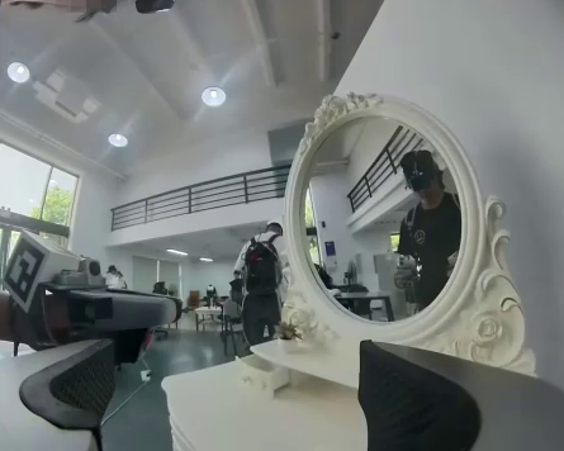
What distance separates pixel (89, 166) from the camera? 3.67 metres
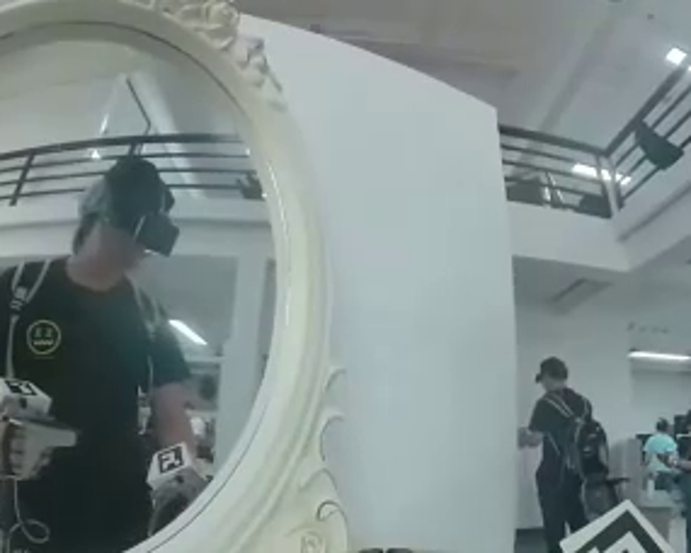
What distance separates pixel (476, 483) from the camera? 0.64 metres
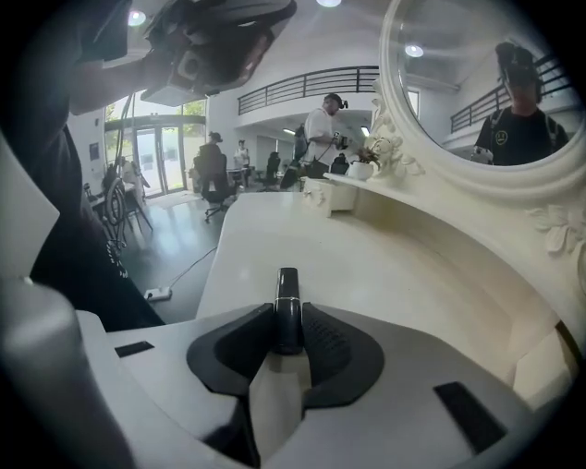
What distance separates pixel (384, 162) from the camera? 0.32 metres
